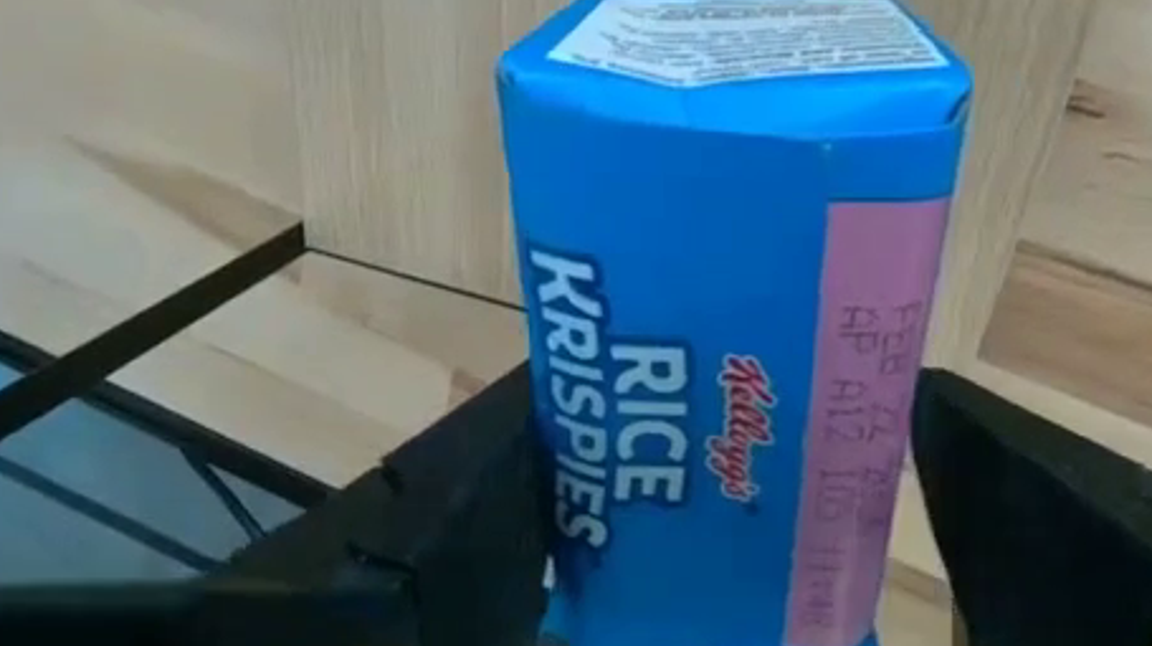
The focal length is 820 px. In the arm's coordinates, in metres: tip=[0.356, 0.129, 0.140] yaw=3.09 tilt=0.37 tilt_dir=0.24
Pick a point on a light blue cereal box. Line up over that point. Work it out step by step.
Light blue cereal box: pixel (715, 391)
Going straight down, the gripper lands at: (746, 403)
Gap right in the picture ≈ 0.002 m
Gap up in the picture ≈ 0.017 m
Picture right, in the arm's axes = (cos(yaw), sin(yaw)) = (cos(3.09), sin(3.09)) = (-0.999, 0.052)
Picture up, in the arm's axes = (-sin(yaw), cos(yaw)) = (-0.052, -0.999)
Move = gap right * picture right + gap up * picture up = 0.002 * (-0.999, 0.052) + 0.017 * (-0.052, -0.999) = (-0.003, -0.017) m
New position = tip + move = (0.356, 0.129) + (-0.003, -0.017) = (0.353, 0.112) m
Distance to move = sqrt((-0.003)^2 + (-0.017)^2) = 0.017 m
Already lined up (within 0.02 m)? 0.017 < 0.02, so yes
